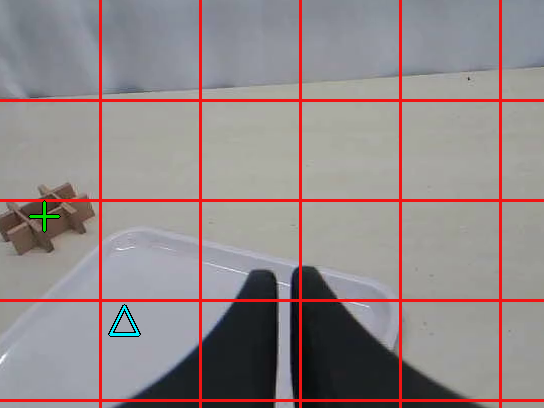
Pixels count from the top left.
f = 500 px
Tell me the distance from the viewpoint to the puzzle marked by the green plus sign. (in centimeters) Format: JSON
{"estimate_cm": 45.3}
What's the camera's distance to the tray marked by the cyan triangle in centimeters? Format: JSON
{"estimate_cm": 36.7}
